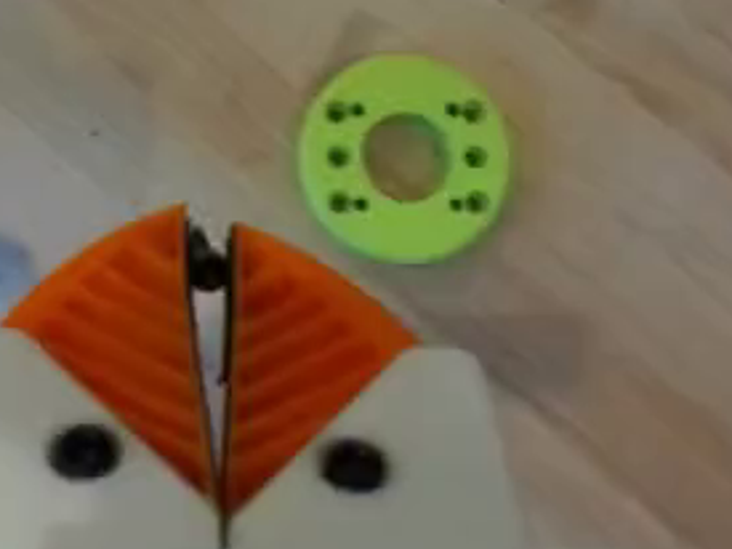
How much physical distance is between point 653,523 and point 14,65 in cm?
33.7

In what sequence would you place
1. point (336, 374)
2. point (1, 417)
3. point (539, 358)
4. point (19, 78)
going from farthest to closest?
point (539, 358), point (19, 78), point (336, 374), point (1, 417)

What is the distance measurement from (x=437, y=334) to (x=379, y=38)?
0.13 meters

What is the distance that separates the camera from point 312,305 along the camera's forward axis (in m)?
0.17

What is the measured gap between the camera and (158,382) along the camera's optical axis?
0.512ft

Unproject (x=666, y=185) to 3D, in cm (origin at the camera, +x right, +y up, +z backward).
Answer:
(12.9, 4.0, -45.1)

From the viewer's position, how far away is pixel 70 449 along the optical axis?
13.7 centimetres

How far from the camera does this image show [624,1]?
0.45 m

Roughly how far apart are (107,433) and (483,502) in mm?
53

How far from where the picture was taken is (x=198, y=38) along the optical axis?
420 mm

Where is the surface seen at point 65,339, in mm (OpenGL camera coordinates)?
(-50, -11, -158)

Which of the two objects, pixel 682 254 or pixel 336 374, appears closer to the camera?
pixel 336 374

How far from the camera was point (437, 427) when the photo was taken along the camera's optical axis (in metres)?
0.15

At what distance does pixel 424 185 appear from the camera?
43.1cm

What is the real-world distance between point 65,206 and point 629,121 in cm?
25.1

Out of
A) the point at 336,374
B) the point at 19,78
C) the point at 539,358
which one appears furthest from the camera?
the point at 539,358

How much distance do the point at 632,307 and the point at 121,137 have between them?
0.23 meters

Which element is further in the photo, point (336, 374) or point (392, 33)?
point (392, 33)

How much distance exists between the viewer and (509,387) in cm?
43.9

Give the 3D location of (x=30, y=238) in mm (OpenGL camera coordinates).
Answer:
(-145, 15, -407)

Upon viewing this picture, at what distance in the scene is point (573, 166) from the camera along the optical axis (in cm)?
44.5

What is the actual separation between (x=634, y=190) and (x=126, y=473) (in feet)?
1.17

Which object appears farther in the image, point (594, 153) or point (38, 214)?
point (594, 153)
